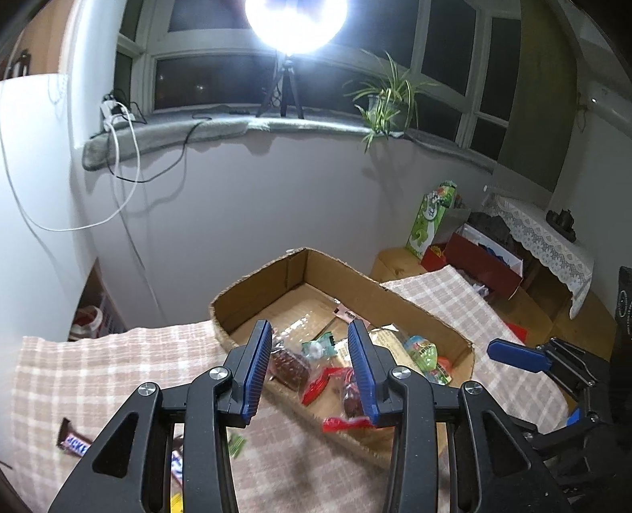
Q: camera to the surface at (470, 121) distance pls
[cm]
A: That's 154.9 cm.
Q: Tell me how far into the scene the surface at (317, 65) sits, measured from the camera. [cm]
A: Maybe 105.2 cm.
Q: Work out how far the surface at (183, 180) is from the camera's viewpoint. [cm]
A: Approximately 51.1 cm.
